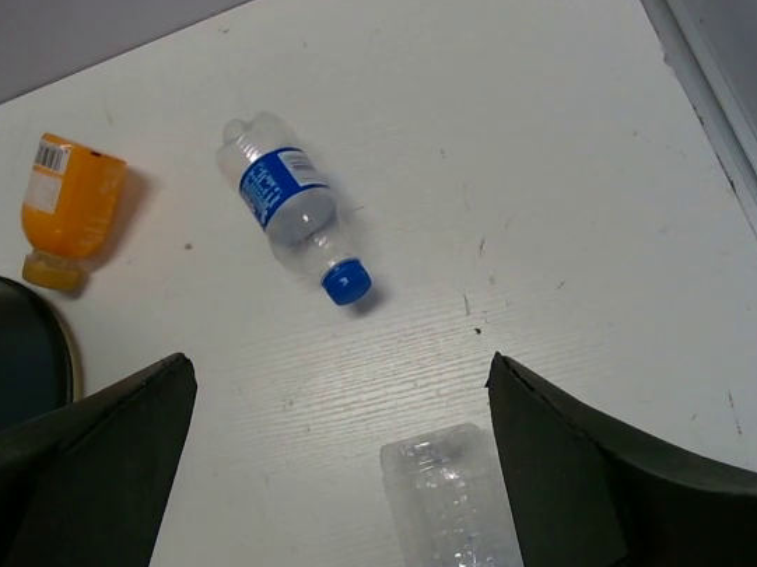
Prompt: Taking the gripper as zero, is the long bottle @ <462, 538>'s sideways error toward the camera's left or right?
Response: Right

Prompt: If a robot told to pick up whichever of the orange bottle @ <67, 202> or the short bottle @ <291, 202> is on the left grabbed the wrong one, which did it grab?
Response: The short bottle

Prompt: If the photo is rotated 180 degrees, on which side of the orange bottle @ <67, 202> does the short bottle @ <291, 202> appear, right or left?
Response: Left

